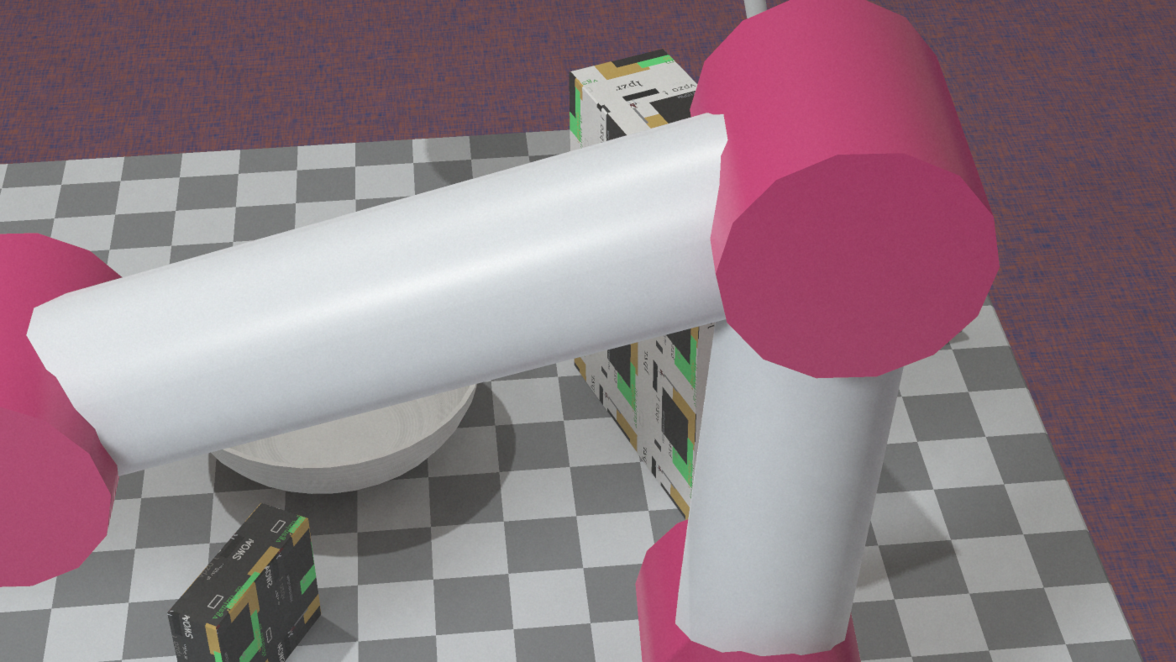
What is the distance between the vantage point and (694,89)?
1.05 meters

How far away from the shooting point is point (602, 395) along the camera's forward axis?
1158 millimetres

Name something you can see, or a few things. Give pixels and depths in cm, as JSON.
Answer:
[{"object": "box", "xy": [251, 595], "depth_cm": 95.3}]

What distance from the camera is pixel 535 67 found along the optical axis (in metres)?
3.01

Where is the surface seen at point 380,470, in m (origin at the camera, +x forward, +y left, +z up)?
(1.056, 0.112, -0.076)

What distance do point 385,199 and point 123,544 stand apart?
353mm

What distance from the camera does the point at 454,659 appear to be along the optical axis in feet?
3.31

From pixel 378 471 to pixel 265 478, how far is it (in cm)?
6.2

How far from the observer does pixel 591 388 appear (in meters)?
1.17

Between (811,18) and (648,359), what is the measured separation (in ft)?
1.31

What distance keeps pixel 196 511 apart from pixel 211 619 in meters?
0.17

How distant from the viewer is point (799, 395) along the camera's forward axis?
2.329 ft

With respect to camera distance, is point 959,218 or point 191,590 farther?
point 191,590

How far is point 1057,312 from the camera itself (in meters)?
2.52

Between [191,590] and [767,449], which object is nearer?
[767,449]

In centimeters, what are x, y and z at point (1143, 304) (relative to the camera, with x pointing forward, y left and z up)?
(252.8, -72.1, 3.4)

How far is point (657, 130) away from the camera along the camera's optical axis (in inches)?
27.44

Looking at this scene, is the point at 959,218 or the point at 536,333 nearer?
the point at 959,218
